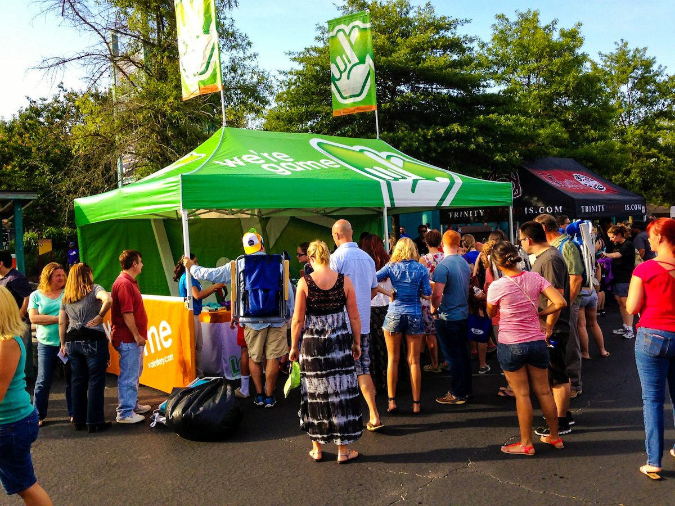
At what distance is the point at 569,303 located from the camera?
4496mm

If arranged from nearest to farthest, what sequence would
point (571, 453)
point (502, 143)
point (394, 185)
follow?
1. point (571, 453)
2. point (394, 185)
3. point (502, 143)

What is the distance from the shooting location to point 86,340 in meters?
4.76

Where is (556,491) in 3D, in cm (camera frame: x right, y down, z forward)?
(140, 152, 345)

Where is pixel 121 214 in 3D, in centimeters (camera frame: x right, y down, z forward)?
(-275, -49, 688)

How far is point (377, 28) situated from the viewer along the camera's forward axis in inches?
675

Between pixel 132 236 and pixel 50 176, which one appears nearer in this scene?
pixel 132 236

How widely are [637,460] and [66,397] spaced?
16.6ft

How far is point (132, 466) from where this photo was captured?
163 inches

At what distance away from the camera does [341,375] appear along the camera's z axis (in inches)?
158

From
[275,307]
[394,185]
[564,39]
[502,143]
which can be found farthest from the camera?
[564,39]

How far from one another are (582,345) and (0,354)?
6270 mm

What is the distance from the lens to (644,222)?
10289 mm

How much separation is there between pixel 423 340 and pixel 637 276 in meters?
3.60

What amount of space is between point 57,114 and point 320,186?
793 inches

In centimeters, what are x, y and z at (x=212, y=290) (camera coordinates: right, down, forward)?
(-140, 43, 607)

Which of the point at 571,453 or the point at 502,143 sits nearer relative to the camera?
the point at 571,453

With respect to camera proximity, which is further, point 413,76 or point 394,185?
point 413,76

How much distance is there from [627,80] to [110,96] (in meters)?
26.7

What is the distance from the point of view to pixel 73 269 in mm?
4859

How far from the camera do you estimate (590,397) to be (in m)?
5.31

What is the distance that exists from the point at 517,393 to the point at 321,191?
4025mm

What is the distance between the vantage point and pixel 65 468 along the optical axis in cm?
417
